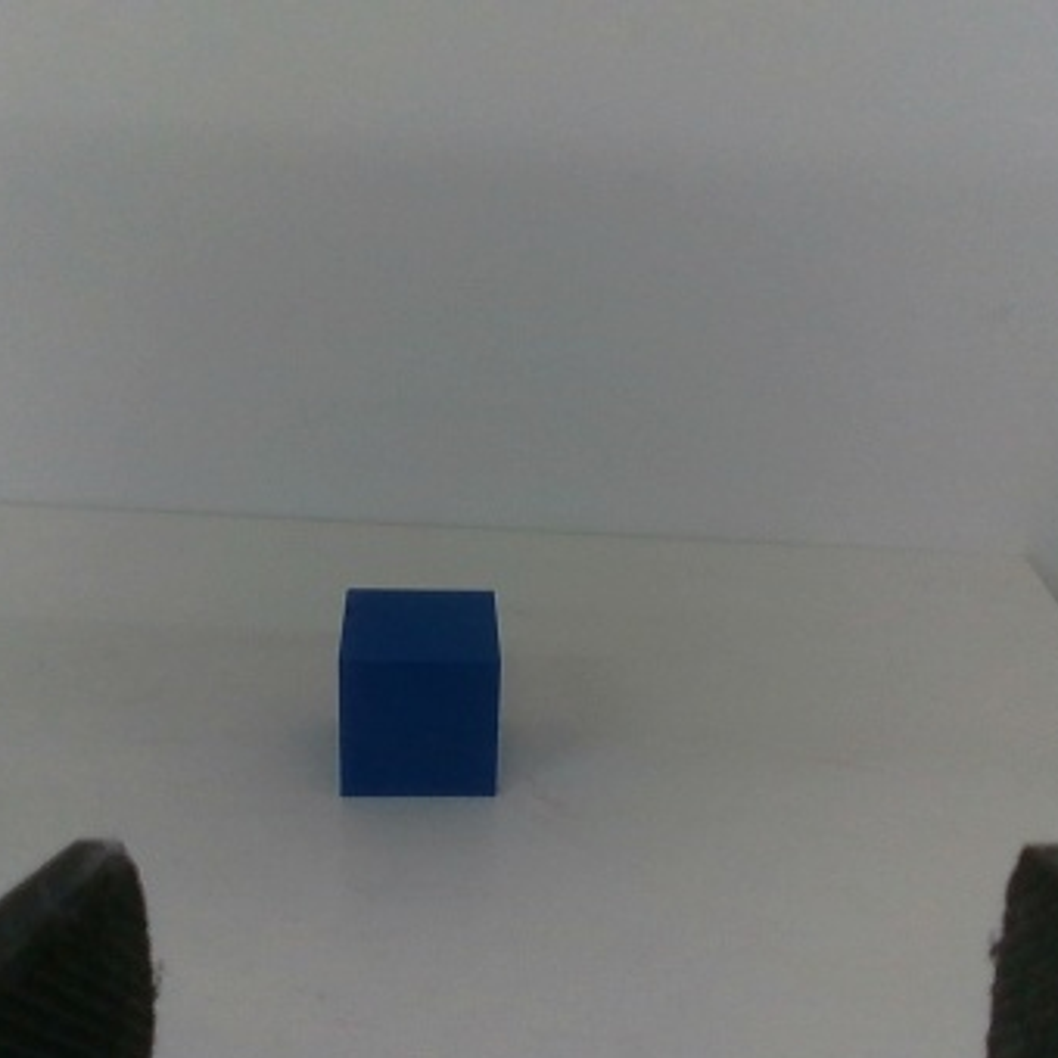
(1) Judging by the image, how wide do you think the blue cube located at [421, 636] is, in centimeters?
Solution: 4.9
